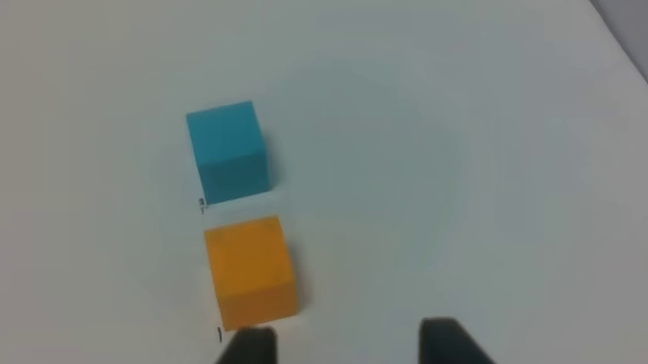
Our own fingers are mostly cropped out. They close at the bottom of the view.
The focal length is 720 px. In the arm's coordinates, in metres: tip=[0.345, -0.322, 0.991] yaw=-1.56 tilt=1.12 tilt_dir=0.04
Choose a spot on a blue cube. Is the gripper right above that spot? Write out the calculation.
Blue cube: at (226, 133)
Where the gripper would land: below the image
Error right in the image: about -0.058 m
Error up in the image: about 0.244 m
Image right, in the arm's axes = (cos(yaw), sin(yaw)) = (cos(-1.56), sin(-1.56)) = (0.011, -1.000)
Image up, in the arm's axes = (-sin(yaw), cos(yaw)) = (1.000, 0.011)
Move = error right * image right + error up * image up = -0.058 * (0.011, -1.000) + 0.244 * (1.000, 0.011) = (0.243, 0.061) m
New position = tip + move = (0.345, -0.322) + (0.243, 0.061) = (0.588, -0.261) m
Length of the move = sqrt(0.243^2 + 0.061^2) = 0.251 m
Lined up (within 0.02 m)? 0.251 >= 0.02, so no
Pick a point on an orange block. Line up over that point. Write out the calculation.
Orange block: at (252, 272)
Where the gripper would land: below the image
Error right in the image: about -0.040 m
Error up in the image: about 0.149 m
Image right, in the arm's axes = (cos(yaw), sin(yaw)) = (cos(-1.56), sin(-1.56)) = (0.011, -1.000)
Image up, in the arm's axes = (-sin(yaw), cos(yaw)) = (1.000, 0.011)
Move = error right * image right + error up * image up = -0.040 * (0.011, -1.000) + 0.149 * (1.000, 0.011) = (0.149, 0.042) m
New position = tip + move = (0.345, -0.322) + (0.149, 0.042) = (0.494, -0.280) m
Length of the move = sqrt(0.149^2 + 0.042^2) = 0.155 m
Lined up to begin with (within 0.02 m)? 0.155 >= 0.02, so no
